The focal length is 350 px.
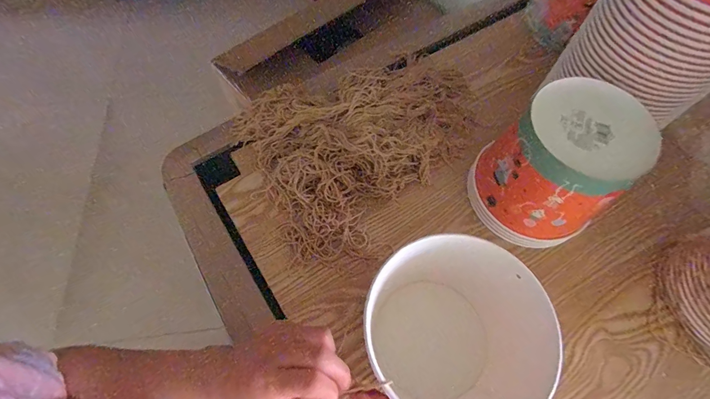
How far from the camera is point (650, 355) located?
0.417 meters

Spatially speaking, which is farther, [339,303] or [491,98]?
[491,98]

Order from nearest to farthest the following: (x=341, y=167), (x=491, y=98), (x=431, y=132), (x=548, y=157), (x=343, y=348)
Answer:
(x=548, y=157), (x=343, y=348), (x=341, y=167), (x=431, y=132), (x=491, y=98)

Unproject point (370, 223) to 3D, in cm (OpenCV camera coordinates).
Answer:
(2.2, 3.2, 47.3)

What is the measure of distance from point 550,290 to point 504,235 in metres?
0.087

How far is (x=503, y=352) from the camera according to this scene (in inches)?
15.15

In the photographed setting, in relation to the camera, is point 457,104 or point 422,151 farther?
point 457,104

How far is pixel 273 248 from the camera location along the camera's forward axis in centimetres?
45.5

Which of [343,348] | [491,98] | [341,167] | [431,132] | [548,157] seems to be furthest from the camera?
[491,98]

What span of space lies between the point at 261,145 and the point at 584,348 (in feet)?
1.595

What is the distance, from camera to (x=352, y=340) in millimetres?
410

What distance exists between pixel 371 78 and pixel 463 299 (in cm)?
33.4

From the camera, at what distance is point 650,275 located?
45.6 centimetres

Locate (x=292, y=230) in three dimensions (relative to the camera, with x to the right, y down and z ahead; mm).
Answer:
(-82, 40, 457)

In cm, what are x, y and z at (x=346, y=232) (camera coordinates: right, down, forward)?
(-1.1, 4.4, 45.8)

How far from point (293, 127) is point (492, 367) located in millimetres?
384

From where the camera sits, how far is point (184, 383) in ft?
1.106

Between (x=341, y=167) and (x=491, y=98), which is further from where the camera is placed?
(x=491, y=98)

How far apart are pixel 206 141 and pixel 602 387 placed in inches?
23.88

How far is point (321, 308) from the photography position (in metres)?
0.430

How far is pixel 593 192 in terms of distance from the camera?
36.0cm

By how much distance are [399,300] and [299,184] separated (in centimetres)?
19.6

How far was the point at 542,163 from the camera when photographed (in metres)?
0.368
